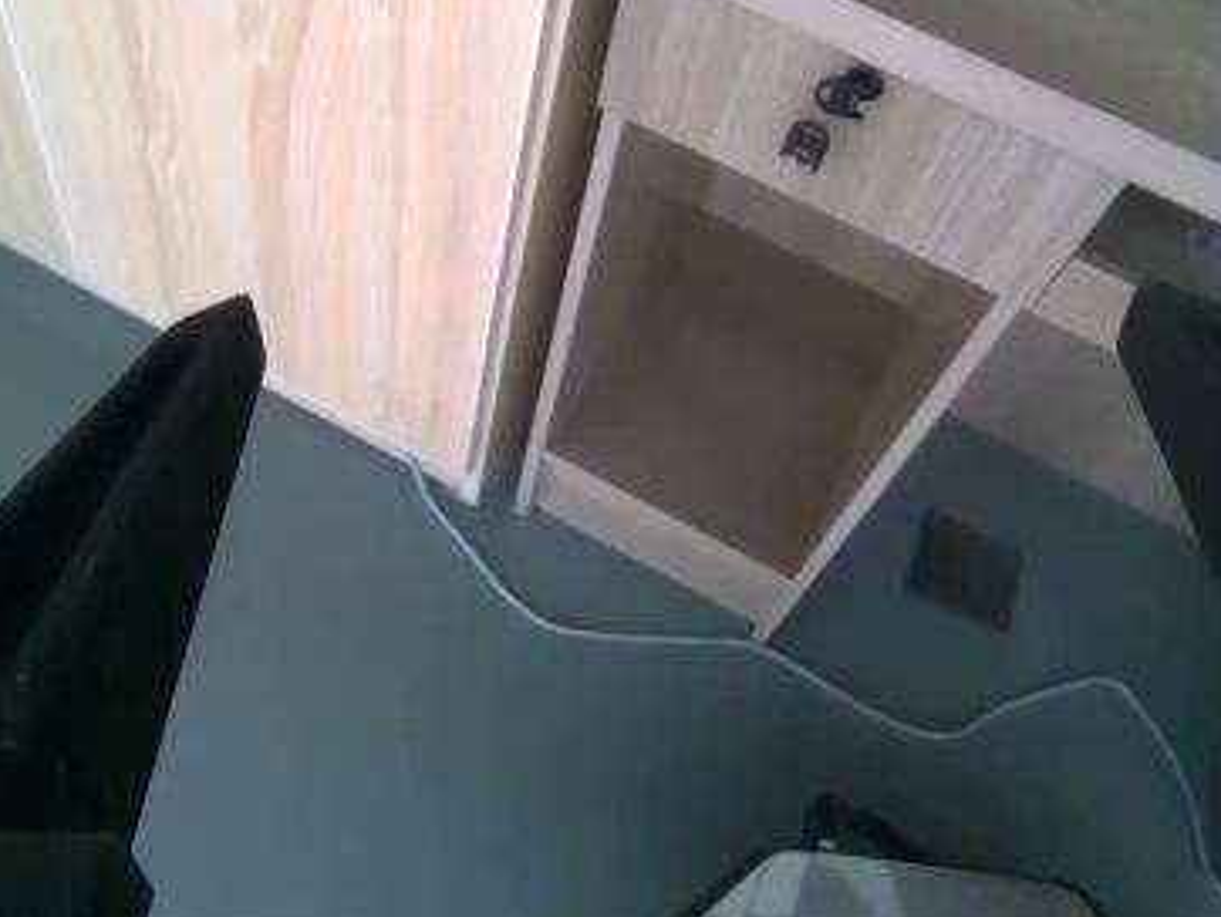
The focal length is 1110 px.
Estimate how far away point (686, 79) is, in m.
0.646
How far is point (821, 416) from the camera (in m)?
1.139
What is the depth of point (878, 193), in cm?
64.5
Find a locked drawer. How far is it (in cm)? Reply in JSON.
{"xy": [956, 187], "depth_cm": 62.0}
